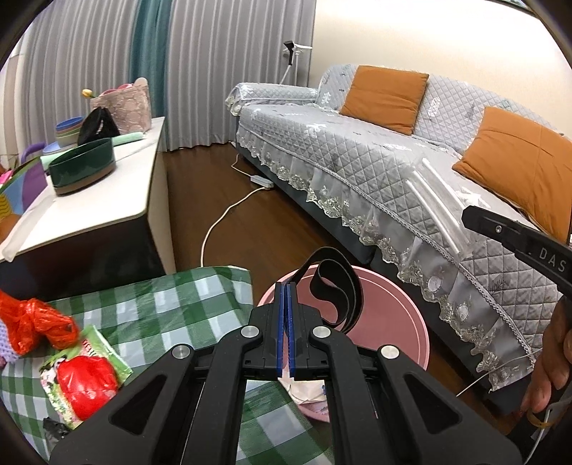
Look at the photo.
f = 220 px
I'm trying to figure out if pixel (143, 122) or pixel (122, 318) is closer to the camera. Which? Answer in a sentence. The nearer to the camera, of pixel (143, 122) and pixel (122, 318), is pixel (122, 318).
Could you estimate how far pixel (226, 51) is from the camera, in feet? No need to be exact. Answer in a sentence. Along the camera's viewing axis, pixel (226, 51) is 5 ft out.
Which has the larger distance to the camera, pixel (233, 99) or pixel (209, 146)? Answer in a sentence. As for pixel (233, 99) and pixel (209, 146), the farther away is pixel (209, 146).
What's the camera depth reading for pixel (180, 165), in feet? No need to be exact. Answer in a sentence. Pixel (180, 165) lies at roughly 5 ft from the camera.
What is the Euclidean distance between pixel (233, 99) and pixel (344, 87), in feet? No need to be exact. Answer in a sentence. As the crow flies, pixel (233, 99) to pixel (344, 87) is 3 ft.
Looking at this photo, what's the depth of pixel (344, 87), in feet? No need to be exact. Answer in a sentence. The z-distance from the camera to pixel (344, 87) is 4 ft.
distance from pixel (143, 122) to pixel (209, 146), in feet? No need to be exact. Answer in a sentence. The distance separating pixel (143, 122) and pixel (209, 146) is roughly 5 ft.
